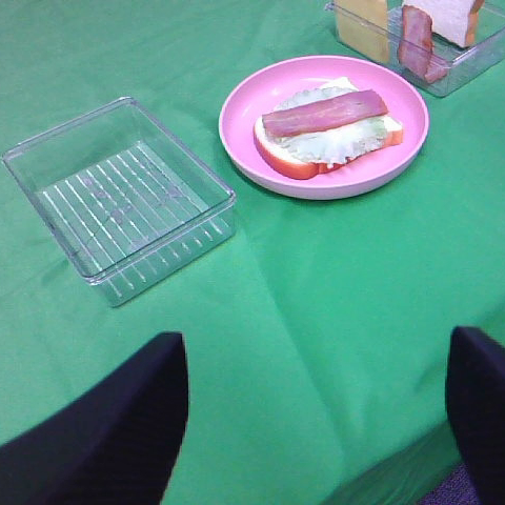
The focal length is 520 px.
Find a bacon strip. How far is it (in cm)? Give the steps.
Pixel: (350, 107)
Edge pixels: (266, 129), (382, 100)
Apparent span = sqrt((382 - 266)^2 + (129 - 100)^2) = 120 px
True span ≈ 12.6 cm
Distance = focal length * true span / apparent span = 520 * 12.6 / 120 = 54.6 cm
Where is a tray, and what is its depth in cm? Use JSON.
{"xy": [130, 204], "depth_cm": 49.1}
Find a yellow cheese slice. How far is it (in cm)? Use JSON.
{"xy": [362, 37], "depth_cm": 62.9}
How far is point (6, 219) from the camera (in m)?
0.485
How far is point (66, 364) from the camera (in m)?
0.388
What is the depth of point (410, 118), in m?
0.537
